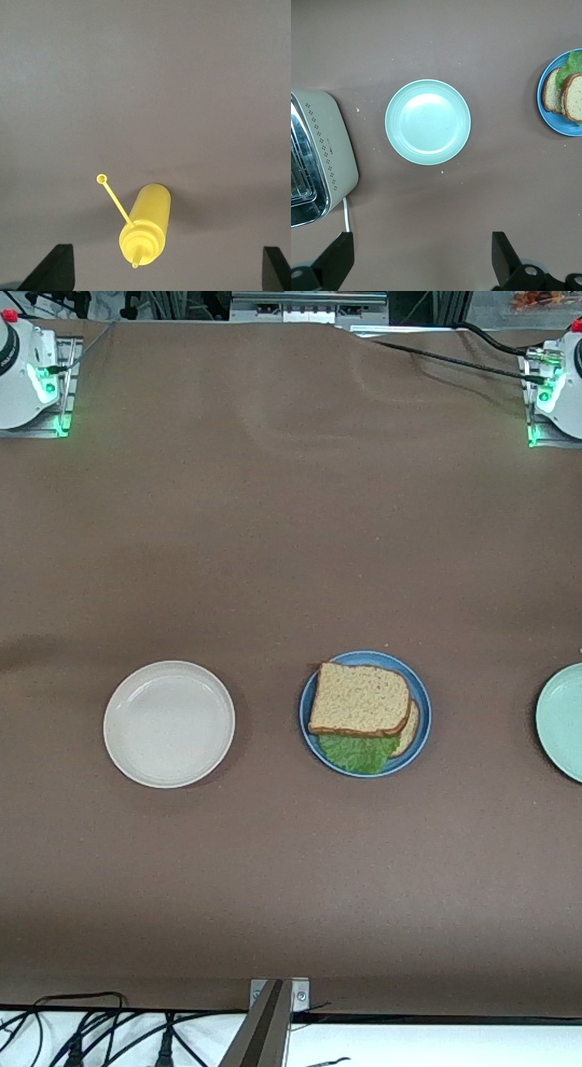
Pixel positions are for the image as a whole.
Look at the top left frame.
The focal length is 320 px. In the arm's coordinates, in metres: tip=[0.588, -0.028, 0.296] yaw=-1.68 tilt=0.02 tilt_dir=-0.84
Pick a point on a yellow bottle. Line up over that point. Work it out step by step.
Yellow bottle: at (148, 224)
Going straight down, the gripper lands at: (179, 157)
Gap right in the picture ~ -0.031 m
Gap up in the picture ~ -0.048 m
Picture right, in the arm's axes = (cos(yaw), sin(yaw)) = (cos(-1.68), sin(-1.68)) = (-0.109, -0.994)
Picture up, in the arm's axes = (-sin(yaw), cos(yaw)) = (0.994, -0.109)
Move = gap right * picture right + gap up * picture up = -0.031 * (-0.109, -0.994) + (-0.048) * (0.994, -0.109) = (-0.044, 0.036) m
New position = tip + move = (0.588, -0.028) + (-0.044, 0.036) = (0.544, 0.008) m
Length of the move = sqrt((-0.044)**2 + 0.036**2) = 0.057 m
Already lined up (within 0.02 m)? 0.057 >= 0.02, so no
